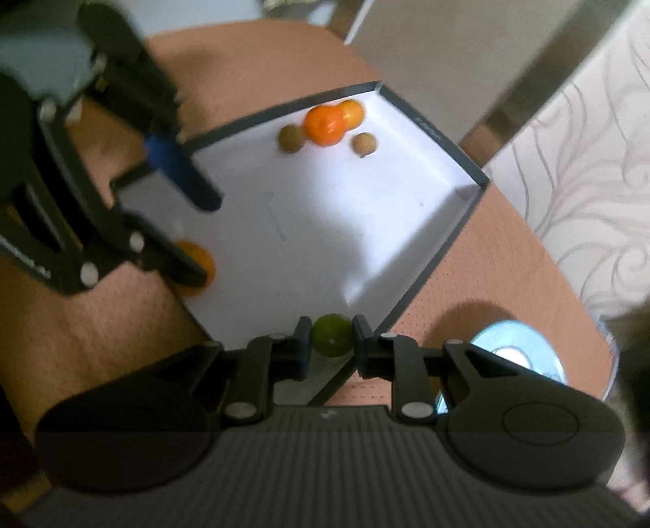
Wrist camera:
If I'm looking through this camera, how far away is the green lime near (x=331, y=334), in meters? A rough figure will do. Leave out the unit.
0.14
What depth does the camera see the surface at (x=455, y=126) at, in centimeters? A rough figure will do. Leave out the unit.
43
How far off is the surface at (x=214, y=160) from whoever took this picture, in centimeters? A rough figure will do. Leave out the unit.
22
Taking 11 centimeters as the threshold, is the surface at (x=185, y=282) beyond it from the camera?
yes
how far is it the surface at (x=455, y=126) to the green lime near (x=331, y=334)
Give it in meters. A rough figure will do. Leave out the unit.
0.42
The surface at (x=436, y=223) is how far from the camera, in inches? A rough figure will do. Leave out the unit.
11
